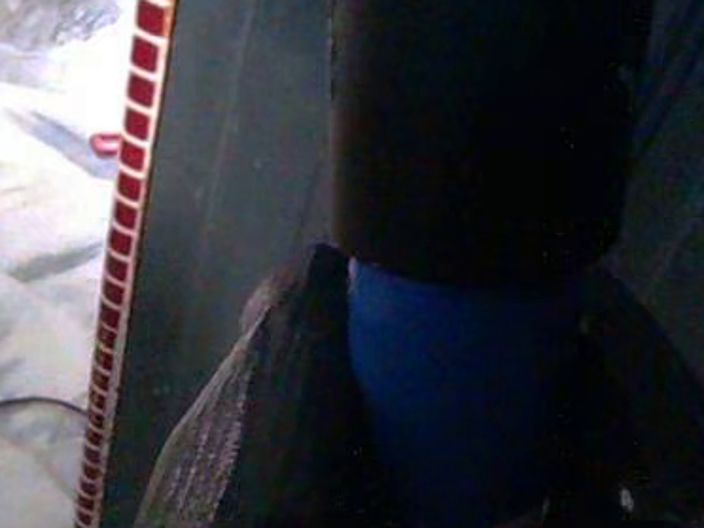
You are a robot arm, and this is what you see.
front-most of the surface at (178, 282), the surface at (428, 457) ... the surface at (428, 457)
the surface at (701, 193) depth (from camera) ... 25.9 cm
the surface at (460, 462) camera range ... 6.8 cm
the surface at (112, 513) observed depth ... 57.8 cm
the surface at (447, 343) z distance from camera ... 6.3 cm
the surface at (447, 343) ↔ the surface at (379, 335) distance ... 0.6 cm
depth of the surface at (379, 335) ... 6.5 cm
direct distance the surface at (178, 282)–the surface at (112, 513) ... 24.2 cm
